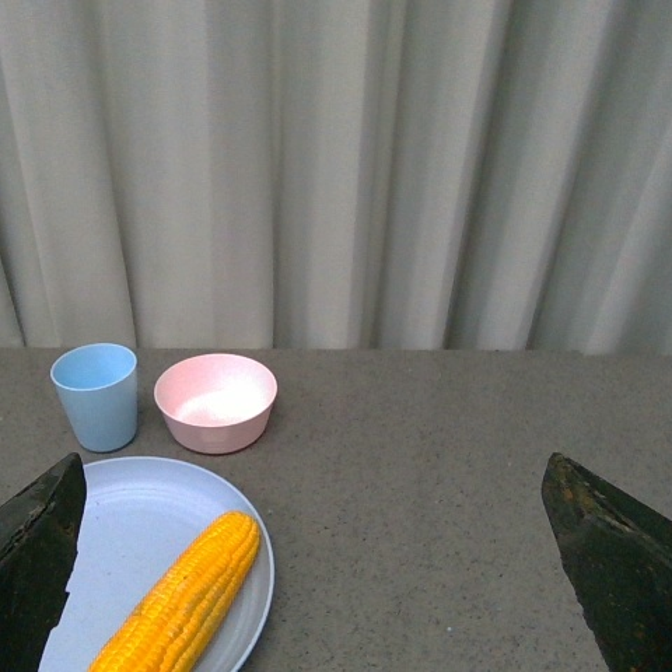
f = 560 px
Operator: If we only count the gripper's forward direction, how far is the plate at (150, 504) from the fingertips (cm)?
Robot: Approx. 26.3 centimeters.
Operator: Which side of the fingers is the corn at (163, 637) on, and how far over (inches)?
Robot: I'd say 2.5 inches left.
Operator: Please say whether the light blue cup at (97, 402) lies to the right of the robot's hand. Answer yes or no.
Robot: no
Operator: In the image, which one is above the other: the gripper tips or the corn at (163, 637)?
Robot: The gripper tips appear above the corn at (163, 637) in the image.
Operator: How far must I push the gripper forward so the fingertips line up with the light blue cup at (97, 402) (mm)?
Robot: That'd be 331 millimeters.
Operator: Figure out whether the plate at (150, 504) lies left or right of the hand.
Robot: Left, as far as I can tell.
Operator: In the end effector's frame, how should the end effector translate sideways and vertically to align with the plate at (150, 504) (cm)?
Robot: Shift 10.0 centimeters left and 28.5 centimeters down.
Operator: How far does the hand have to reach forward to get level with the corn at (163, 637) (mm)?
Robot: Roughly 117 millimeters.
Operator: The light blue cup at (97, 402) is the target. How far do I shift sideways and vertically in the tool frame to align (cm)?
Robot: You'd move 15.4 centimeters left and 22.8 centimeters down.
